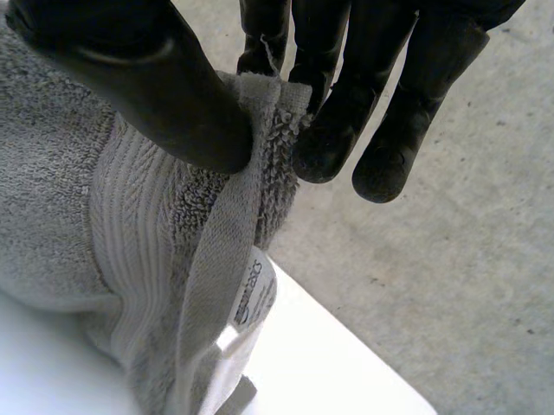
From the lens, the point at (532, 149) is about 0.532m away.
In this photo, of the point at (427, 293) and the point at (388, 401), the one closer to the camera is the point at (388, 401).
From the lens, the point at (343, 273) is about 0.656m away.
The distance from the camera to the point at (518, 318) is 0.549m.
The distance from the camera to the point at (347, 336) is 0.627m.
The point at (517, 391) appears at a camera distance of 0.554m.
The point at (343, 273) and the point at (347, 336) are 0.115m apart.
